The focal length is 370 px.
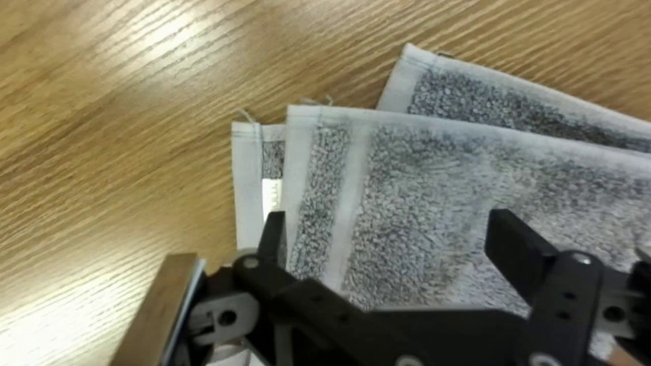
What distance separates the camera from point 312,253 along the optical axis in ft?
0.671

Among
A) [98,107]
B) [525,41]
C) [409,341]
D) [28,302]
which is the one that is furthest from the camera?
[28,302]

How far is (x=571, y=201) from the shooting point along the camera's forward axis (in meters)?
0.190

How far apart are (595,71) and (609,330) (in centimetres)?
12.0

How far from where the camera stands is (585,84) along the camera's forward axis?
0.176 meters

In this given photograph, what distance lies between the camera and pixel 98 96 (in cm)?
19.1

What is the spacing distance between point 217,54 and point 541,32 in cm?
15.1

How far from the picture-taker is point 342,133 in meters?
0.186

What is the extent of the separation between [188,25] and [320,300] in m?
0.151

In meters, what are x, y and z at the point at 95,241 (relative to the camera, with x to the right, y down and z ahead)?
(-0.135, 0.033, 0.217)

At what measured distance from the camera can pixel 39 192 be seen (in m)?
0.210

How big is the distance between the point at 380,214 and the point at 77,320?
201 millimetres

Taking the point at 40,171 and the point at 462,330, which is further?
the point at 40,171

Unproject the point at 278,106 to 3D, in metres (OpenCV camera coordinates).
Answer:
(-0.024, -0.039, 0.187)

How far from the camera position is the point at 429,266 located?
0.203 meters

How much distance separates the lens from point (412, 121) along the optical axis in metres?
0.182

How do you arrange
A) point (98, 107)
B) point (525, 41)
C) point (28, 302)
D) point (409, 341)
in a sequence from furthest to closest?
1. point (28, 302)
2. point (98, 107)
3. point (525, 41)
4. point (409, 341)

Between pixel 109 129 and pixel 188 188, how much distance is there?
50mm

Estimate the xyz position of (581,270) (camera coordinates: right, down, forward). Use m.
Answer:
(0.074, 0.025, 0.109)

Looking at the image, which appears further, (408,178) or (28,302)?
(28,302)

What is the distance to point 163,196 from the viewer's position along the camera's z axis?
0.676 ft

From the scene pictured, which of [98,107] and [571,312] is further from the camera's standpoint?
[98,107]
